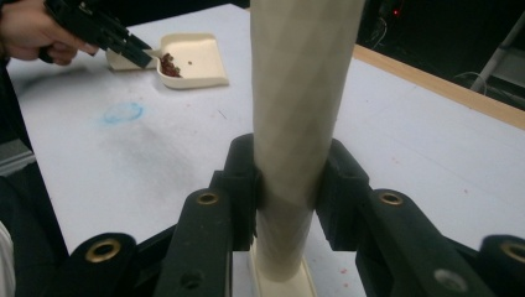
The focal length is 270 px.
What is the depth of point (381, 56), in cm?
54.6
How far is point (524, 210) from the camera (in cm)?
26.2
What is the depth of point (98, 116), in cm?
35.2
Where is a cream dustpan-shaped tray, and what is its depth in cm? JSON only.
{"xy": [192, 47], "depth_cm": 50.4}
